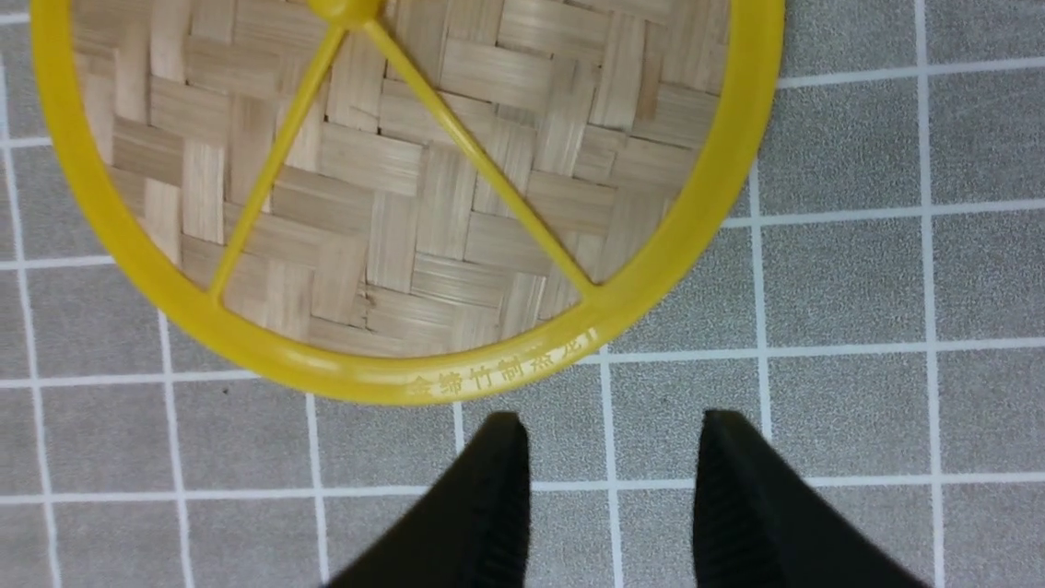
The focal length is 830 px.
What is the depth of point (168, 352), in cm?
26.8
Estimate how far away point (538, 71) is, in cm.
21.8
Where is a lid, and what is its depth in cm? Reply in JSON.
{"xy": [415, 174], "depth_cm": 22.4}
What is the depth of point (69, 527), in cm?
27.7
